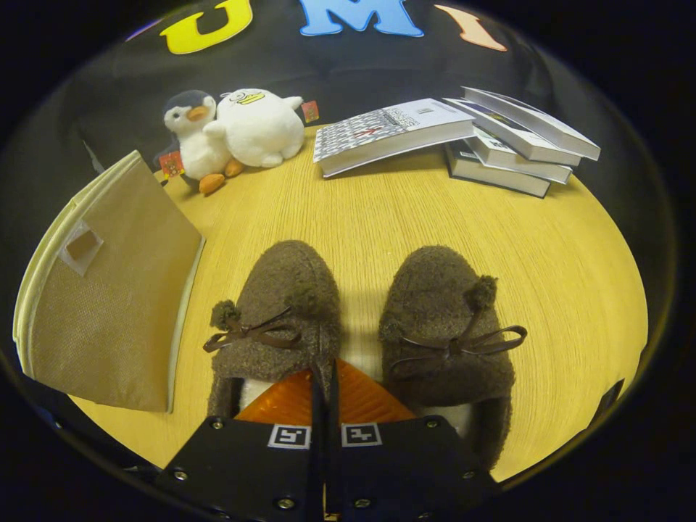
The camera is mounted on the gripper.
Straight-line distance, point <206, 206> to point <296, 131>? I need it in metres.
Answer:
approx. 0.216 metres
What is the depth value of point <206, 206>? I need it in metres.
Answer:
approx. 0.334 metres
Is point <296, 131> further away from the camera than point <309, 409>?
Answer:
yes
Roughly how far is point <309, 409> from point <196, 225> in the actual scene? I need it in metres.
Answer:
approx. 0.350 metres
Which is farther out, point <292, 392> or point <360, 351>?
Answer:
point <360, 351>
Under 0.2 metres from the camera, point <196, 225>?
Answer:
no
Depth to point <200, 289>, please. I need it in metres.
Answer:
approx. 0.238 metres
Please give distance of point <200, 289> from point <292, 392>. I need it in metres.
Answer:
approx. 0.209 metres
